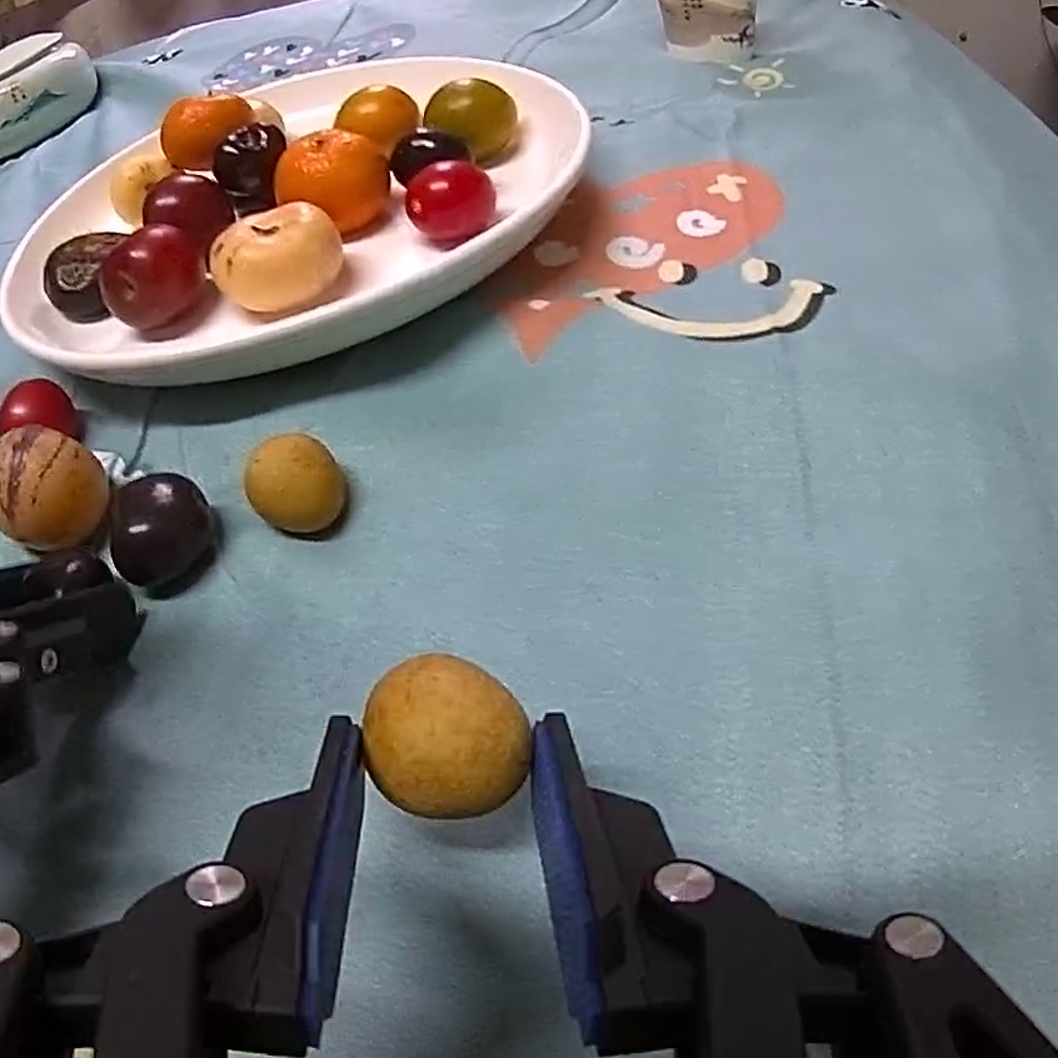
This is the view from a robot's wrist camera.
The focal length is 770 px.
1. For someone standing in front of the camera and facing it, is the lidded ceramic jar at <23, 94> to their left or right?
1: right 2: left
1
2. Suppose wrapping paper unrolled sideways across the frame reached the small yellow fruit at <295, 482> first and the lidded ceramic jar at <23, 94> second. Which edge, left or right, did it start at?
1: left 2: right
2
